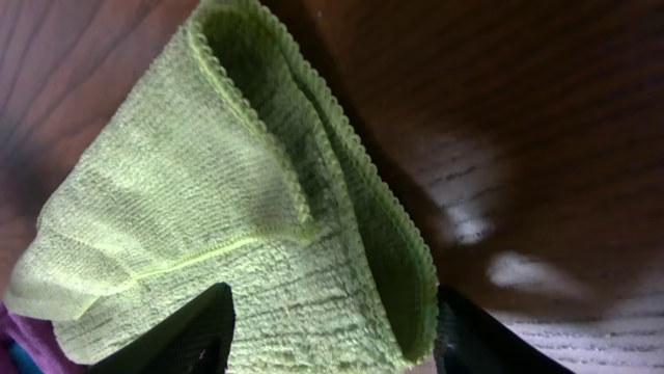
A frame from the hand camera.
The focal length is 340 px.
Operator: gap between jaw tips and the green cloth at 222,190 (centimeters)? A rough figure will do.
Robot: 5 cm from the fingertips.
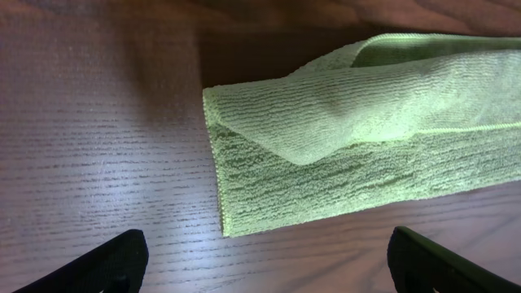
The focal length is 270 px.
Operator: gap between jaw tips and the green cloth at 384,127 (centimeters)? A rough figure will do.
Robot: 12 cm from the fingertips.
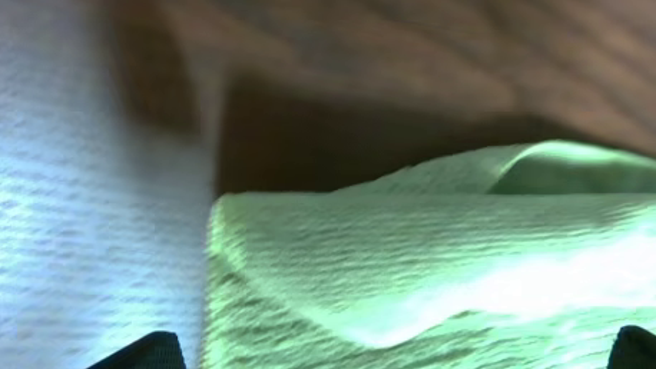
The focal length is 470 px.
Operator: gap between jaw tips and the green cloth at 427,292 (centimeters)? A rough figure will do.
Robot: 4 cm from the fingertips.
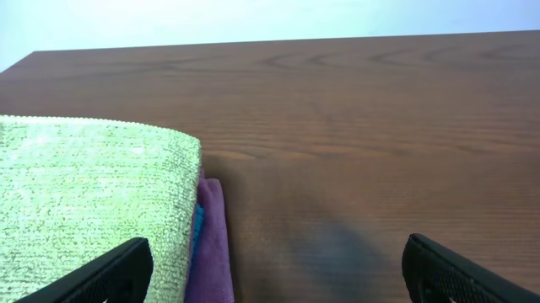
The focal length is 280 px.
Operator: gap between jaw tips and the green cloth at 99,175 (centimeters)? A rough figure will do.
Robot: 12 cm from the fingertips.
